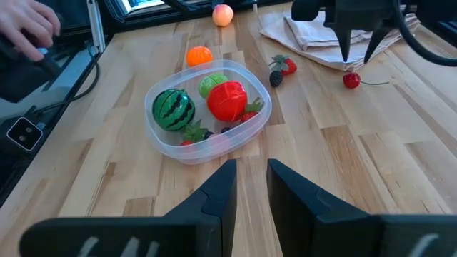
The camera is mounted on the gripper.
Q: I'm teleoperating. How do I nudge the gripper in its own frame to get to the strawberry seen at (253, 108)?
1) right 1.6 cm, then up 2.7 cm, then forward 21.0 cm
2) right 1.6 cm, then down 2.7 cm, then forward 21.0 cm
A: 2
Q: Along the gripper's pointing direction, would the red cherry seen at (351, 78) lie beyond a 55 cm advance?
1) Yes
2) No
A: 2
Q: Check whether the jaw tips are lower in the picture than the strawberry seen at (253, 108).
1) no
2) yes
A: 2
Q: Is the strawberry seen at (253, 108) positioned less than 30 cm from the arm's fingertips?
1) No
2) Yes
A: 2
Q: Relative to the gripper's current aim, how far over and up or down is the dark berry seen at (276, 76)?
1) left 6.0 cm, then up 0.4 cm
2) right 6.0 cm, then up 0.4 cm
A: 2
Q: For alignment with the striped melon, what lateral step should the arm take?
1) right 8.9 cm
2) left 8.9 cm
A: 2
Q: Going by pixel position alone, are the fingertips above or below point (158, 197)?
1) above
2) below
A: 1
